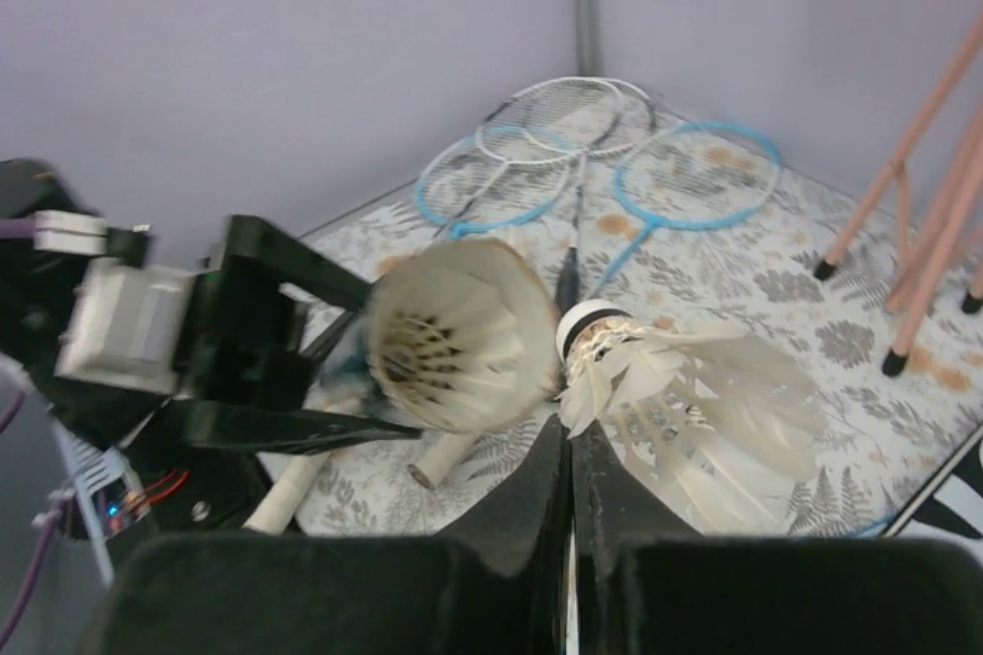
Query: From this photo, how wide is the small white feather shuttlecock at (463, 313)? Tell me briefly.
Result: Just about 0.064 m.
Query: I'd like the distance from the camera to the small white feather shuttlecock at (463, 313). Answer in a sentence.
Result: The small white feather shuttlecock at (463, 313) sits about 0.215 m away.
